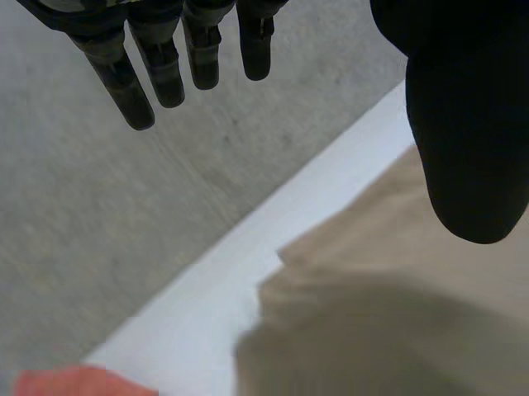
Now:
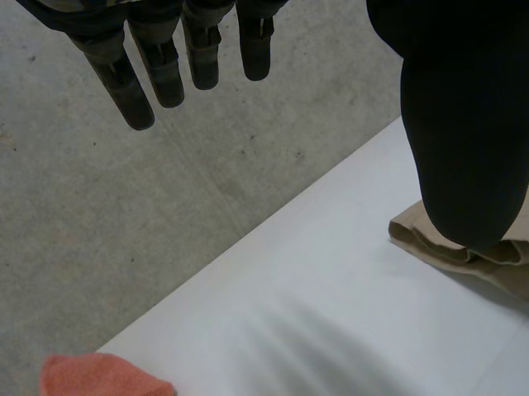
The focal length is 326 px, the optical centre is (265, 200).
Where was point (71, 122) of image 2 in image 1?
[34, 115]
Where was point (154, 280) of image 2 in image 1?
[140, 282]
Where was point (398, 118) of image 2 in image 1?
[387, 97]
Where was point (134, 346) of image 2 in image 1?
[121, 355]
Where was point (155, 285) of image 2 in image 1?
[142, 288]
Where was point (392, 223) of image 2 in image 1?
moved
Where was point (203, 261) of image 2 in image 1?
[192, 257]
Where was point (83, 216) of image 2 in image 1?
[56, 218]
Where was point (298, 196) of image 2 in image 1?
[289, 182]
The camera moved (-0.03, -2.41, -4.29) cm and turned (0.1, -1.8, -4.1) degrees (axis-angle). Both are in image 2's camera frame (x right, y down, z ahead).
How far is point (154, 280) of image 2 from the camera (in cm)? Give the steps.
Match in image 1: (140, 282)
Lens distortion: small
With the camera's turn undone = (140, 282) rotated by (-0.1, 1.8, 4.1) degrees = (146, 273)
Parallax in x = 146 - 154 = -8 px, too small to triangulate
Depth by eye ≈ 64.2 cm
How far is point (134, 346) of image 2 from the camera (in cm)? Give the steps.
Match in image 1: (121, 355)
Lens distortion: small
With the camera's turn undone = (121, 355) rotated by (-0.1, 1.8, 4.1) degrees = (122, 343)
Parallax in x = 122 - 134 = -12 px
Pixels from centre = 122 - 265 = -143 px
Depth = (focal length × move right - pixels from centre × move ahead) / parallax = (326 × (-0.03) - (-143) × (-4.29)) / (-12) = (-9.78 - 613.47) / (-12) = -623.25 / (-12) = 51.9 cm
